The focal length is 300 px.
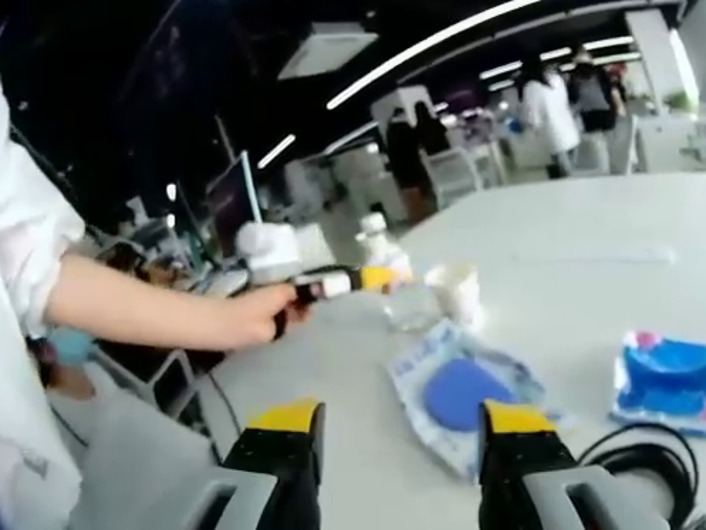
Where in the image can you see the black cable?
(645, 466)

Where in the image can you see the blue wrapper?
[674,380]

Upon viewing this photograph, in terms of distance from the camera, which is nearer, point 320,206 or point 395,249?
point 395,249

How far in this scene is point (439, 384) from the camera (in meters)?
0.297

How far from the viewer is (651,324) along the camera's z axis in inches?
8.05

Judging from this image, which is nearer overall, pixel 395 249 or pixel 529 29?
pixel 395 249

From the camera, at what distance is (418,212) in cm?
357.2

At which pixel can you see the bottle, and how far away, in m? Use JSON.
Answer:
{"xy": [379, 250], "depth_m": 0.417}

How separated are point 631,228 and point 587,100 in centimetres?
219.1

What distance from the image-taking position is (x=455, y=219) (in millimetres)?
889

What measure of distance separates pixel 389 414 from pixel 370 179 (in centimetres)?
460.4

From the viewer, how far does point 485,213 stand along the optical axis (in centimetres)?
81.9

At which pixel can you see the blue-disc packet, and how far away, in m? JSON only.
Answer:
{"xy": [460, 388], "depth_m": 0.277}

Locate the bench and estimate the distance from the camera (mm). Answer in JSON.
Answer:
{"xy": [595, 232], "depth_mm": 438}

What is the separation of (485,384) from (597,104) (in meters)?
2.590

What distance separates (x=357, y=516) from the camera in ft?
0.641

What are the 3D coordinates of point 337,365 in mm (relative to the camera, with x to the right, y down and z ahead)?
(-26, 152, 438)

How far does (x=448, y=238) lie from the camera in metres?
0.761

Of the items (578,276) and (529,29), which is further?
(529,29)

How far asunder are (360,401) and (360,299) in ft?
1.012

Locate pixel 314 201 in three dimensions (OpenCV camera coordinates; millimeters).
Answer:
(-639, -1039, 4821)

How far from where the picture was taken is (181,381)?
133.1 cm
